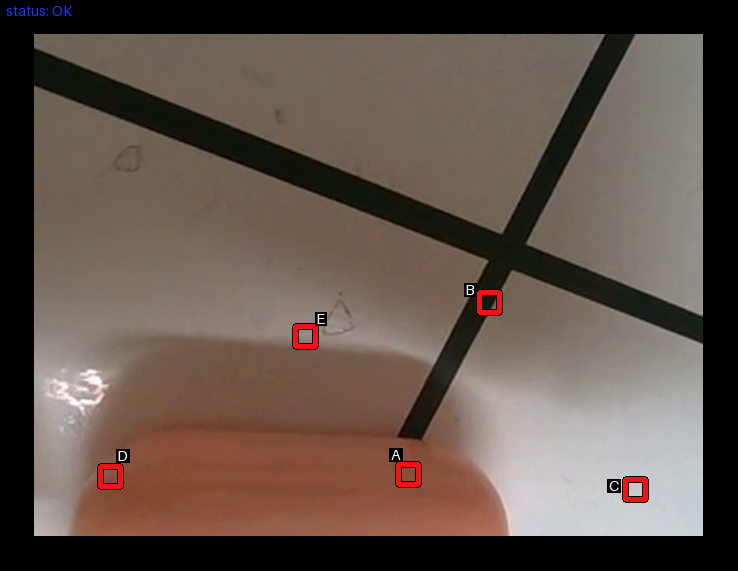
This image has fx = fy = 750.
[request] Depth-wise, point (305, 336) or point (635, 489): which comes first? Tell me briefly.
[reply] Depth-wise, of point (305, 336) and point (635, 489), the nearer is point (305, 336).
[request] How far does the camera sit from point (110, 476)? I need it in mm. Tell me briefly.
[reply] The range from the camera to point (110, 476) is 91 mm.
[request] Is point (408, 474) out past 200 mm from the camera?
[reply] Nope
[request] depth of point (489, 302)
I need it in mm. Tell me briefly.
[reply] The range from the camera to point (489, 302) is 108 mm.
